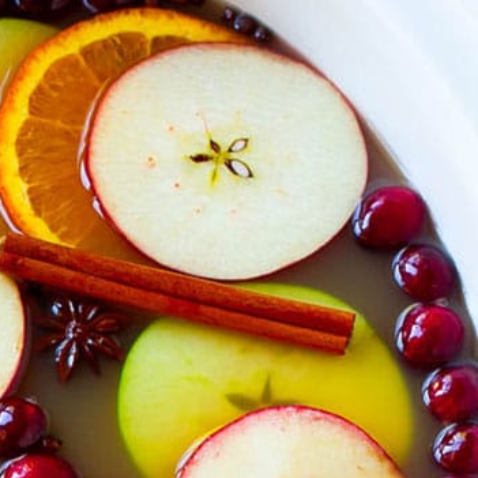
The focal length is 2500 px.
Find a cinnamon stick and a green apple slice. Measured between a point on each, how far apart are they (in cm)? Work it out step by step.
Cinnamon stick: at (173, 294), depth ≈ 60.4 cm
Green apple slice: at (245, 380), depth ≈ 60.2 cm
Offset in the image plane ≈ 2.7 cm
Depth offset = 60.4 - 60.2 = 0.2 cm
Straight-line distance = √(offset in the image plane² + depth offset²) = √(2.7² + 0.2²) = 2.7 cm
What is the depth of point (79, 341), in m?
0.604
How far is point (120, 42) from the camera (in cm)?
62.3
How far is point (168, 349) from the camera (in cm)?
60.4
